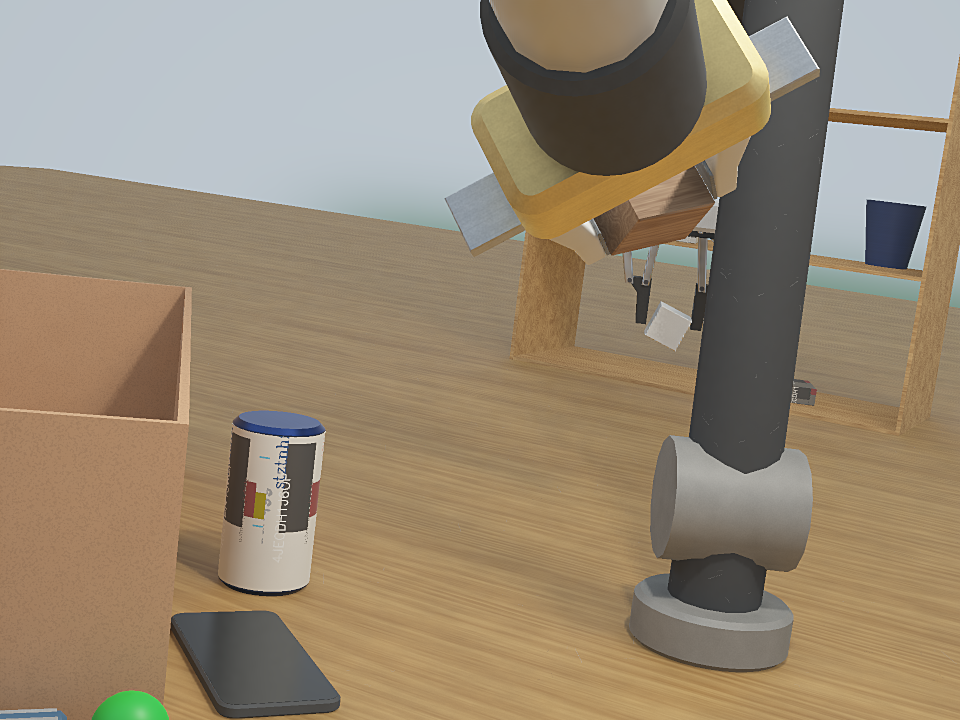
the can at pixel (271, 502) vs the phone at pixel (252, 665) nearer camera: The phone
point (914, 575) distance from lens: 122.8 cm
depth at the block at pixel (657, 214): 49.9 cm
